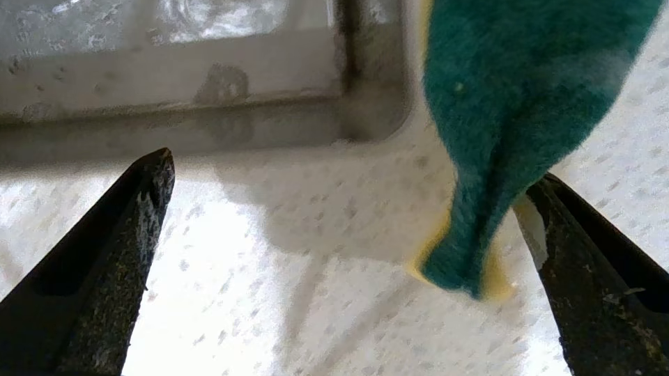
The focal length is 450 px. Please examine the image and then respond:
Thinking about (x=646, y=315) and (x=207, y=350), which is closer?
(x=646, y=315)

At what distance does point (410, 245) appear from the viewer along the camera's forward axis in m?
0.160

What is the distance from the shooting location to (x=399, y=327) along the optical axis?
0.547 feet

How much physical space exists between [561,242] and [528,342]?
0.280 ft

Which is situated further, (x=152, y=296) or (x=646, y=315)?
(x=152, y=296)

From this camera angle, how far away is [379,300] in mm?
164

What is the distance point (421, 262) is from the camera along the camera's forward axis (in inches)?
6.31

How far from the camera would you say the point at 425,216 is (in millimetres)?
158

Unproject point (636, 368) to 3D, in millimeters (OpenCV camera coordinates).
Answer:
(49, 29, 75)

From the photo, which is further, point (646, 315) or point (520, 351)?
point (520, 351)

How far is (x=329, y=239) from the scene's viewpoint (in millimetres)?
160

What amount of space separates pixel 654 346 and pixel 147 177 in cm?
10.5

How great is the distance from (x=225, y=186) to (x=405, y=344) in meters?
0.088

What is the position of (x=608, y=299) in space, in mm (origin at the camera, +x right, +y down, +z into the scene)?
(49, 20, 82)

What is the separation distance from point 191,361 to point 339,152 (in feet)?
0.322

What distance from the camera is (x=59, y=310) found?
0.224 feet

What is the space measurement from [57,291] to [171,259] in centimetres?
8.7

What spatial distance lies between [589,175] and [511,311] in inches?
2.15

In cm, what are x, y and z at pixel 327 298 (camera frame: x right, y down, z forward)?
(-0.3, 4.1, 16.4)

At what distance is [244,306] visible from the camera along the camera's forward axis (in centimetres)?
16.4

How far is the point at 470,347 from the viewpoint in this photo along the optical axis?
169 mm
